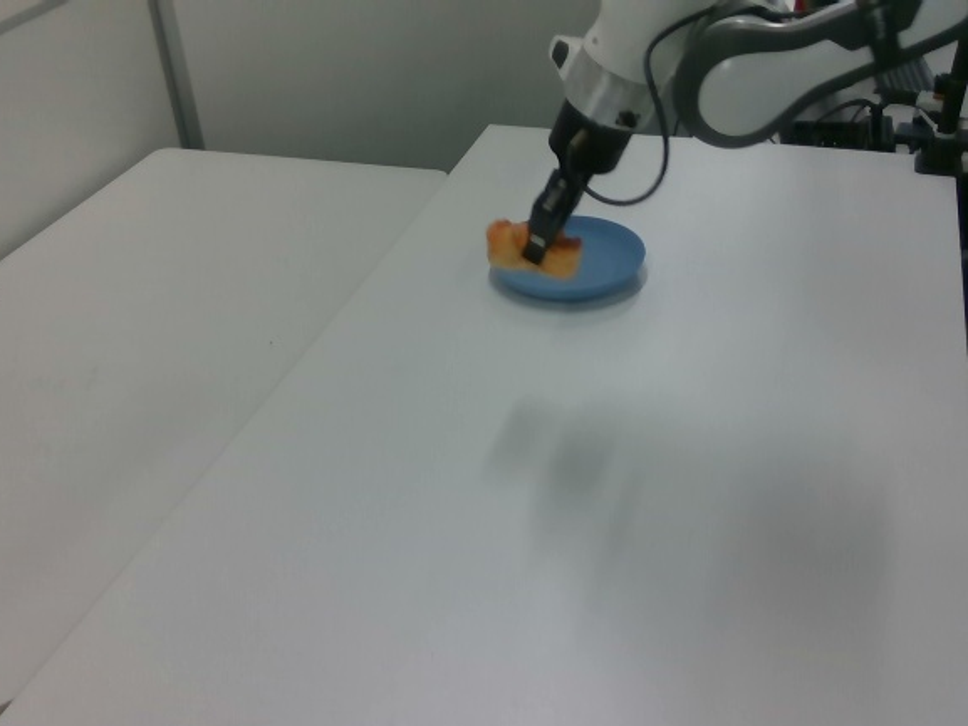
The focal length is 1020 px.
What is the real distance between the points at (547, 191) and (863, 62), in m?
0.329
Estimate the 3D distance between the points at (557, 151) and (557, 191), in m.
0.039
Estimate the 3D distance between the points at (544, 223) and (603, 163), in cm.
8.2
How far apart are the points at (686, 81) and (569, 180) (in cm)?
18.4
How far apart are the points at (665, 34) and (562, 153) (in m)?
0.150
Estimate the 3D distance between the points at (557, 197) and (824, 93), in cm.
27.0
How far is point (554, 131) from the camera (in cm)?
100.1
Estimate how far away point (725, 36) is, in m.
0.822
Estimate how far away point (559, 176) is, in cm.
100.7
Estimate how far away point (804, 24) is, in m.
0.805
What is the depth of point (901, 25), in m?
0.782
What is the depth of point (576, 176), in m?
1.003
